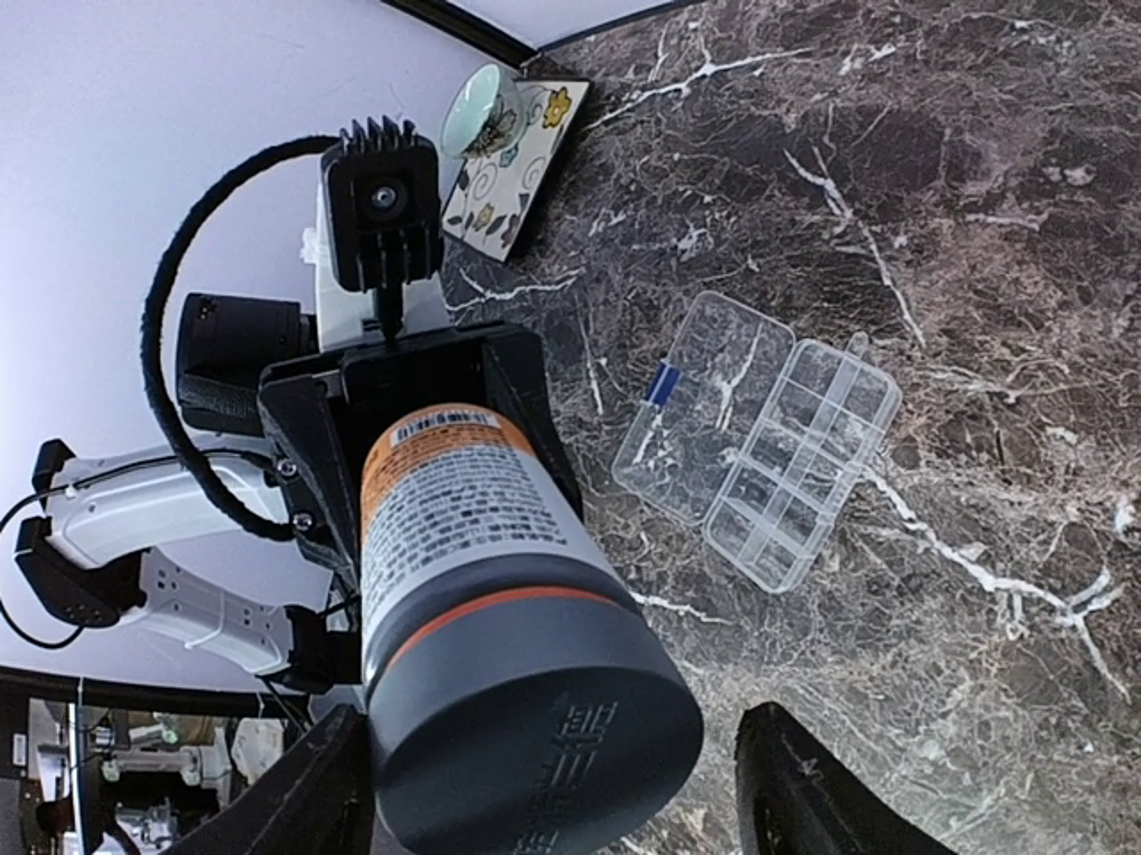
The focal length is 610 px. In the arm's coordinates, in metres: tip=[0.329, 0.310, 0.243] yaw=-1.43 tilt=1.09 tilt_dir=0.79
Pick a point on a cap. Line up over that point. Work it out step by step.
Cap: pixel (537, 715)
Going straight down, the gripper lands at: (936, 645)
Offset right in the image ≈ 0.018 m (measured in the arm's xy plane; from this camera angle, the point appears left of the landing spot)
Offset up in the image ≈ 0.007 m (measured in the arm's xy plane; from this camera angle, the point appears below the landing spot)
Image right, in the arm's axes = (cos(yaw), sin(yaw)) = (cos(-1.43), sin(-1.43)) = (0.140, -0.990)
Image up, in the arm's axes = (-sin(yaw), cos(yaw)) = (0.990, 0.140)
Move = offset right × image right + offset up × image up = 0.018 × (0.140, -0.990) + 0.007 × (0.990, 0.140) = (0.009, -0.017) m
New position = tip + move = (0.329, 0.310) + (0.009, -0.017) = (0.338, 0.293) m
Distance to move = √(0.009² + (-0.017)²) = 0.019 m
Lined up already (within 0.02 m)? 0.019 < 0.02, so yes
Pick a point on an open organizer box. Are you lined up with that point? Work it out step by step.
Open organizer box: pixel (758, 455)
Going straight down, the gripper lands at: (936, 645)
Offset right in the image ≈ -0.092 m
Offset up in the image ≈ 0.116 m
Image right, in the arm's axes = (cos(yaw), sin(yaw)) = (cos(-1.43), sin(-1.43)) = (0.140, -0.990)
Image up, in the arm's axes = (-sin(yaw), cos(yaw)) = (0.990, 0.140)
Move = offset right × image right + offset up × image up = -0.092 × (0.140, -0.990) + 0.116 × (0.990, 0.140) = (0.102, 0.107) m
New position = tip + move = (0.329, 0.310) + (0.102, 0.107) = (0.431, 0.417) m
Distance to move = √(0.102² + 0.107²) = 0.148 m
Lined up (within 0.02 m)? 0.148 ≥ 0.02, so no
